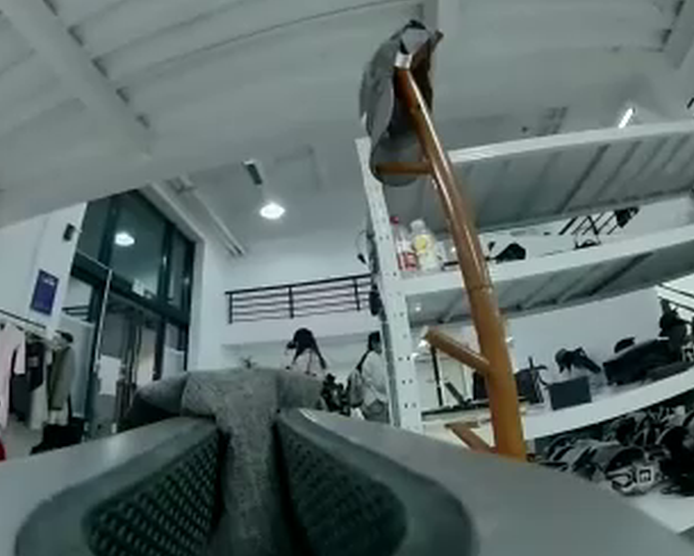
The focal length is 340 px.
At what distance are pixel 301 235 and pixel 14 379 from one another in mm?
5147

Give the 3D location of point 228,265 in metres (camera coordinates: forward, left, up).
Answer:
(6.482, 2.315, 0.222)

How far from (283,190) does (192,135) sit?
12.662 feet

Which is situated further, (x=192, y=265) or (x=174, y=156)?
(x=192, y=265)

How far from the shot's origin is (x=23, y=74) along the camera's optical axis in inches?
47.40

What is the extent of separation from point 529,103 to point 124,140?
8.822ft

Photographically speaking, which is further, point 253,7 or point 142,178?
point 142,178

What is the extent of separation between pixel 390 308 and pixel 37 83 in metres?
2.33

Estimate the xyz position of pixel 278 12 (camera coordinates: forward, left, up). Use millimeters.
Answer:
(1413, 274, 1338)

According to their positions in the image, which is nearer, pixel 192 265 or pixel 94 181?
pixel 94 181

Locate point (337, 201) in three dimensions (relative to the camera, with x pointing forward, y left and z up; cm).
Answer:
(596.3, 13.1, 132.7)

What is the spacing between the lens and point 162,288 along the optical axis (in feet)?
17.46

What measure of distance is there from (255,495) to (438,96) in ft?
7.63

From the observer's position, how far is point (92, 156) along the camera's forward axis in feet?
6.49

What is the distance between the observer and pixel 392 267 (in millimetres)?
1026

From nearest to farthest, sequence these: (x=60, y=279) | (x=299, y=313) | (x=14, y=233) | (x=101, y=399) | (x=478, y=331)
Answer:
(x=478, y=331) < (x=14, y=233) < (x=60, y=279) < (x=101, y=399) < (x=299, y=313)

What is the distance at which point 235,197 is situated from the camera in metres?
5.75

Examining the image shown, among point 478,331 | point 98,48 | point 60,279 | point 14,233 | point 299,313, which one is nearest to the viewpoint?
point 478,331

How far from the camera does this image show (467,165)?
115.3cm

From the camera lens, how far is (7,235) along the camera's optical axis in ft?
7.30

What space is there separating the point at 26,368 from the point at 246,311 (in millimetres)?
4145

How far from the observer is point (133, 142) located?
1.80 meters

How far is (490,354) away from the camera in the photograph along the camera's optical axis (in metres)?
0.39
